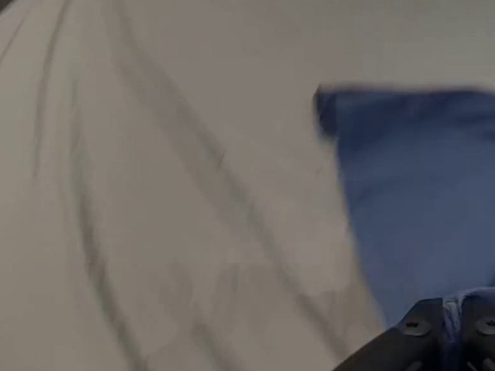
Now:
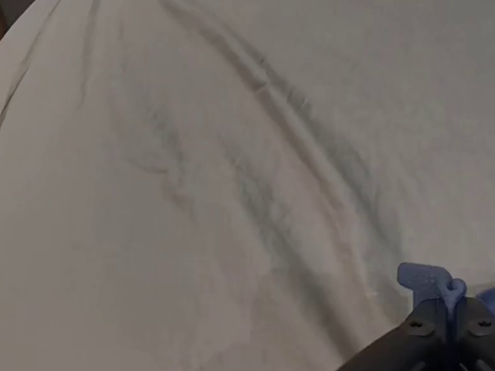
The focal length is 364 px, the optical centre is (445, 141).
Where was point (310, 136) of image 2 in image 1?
[276, 268]
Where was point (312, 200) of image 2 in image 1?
[284, 346]
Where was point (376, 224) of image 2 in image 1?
hidden
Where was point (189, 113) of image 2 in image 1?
[146, 223]
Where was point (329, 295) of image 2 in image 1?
out of view
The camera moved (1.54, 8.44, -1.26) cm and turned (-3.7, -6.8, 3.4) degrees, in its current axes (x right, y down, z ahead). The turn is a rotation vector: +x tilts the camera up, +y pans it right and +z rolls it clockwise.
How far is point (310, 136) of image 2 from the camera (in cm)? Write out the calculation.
Same point in image 1: (276, 268)
Lens distortion: too large to triangulate
Depth by eye ≈ 26.1 cm
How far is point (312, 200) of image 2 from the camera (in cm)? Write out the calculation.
Same point in image 1: (284, 346)
Lens distortion: too large to triangulate
Depth by eye ≈ 22.7 cm
